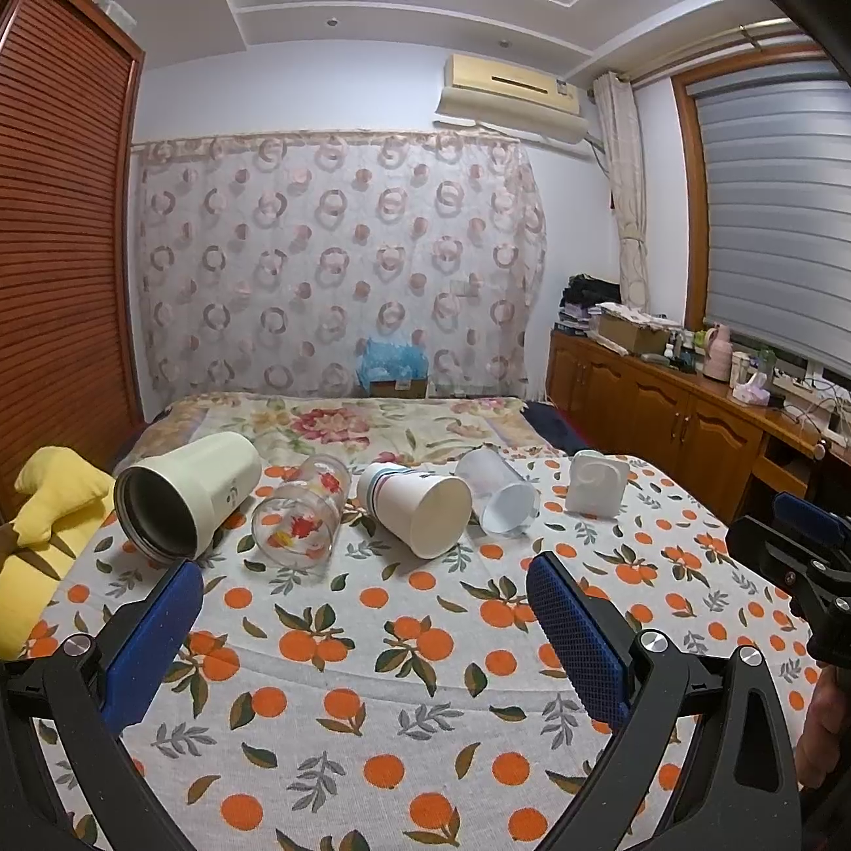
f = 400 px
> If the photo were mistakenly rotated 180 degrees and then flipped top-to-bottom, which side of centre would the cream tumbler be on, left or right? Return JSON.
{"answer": "right"}
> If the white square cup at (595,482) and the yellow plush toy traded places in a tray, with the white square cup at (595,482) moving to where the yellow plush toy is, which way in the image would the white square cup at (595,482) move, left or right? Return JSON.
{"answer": "left"}
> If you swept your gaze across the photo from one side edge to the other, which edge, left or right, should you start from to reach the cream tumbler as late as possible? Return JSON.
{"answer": "right"}
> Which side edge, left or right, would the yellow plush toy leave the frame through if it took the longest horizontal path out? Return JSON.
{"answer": "right"}
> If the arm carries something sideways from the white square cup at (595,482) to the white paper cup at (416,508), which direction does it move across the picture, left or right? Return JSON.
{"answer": "left"}
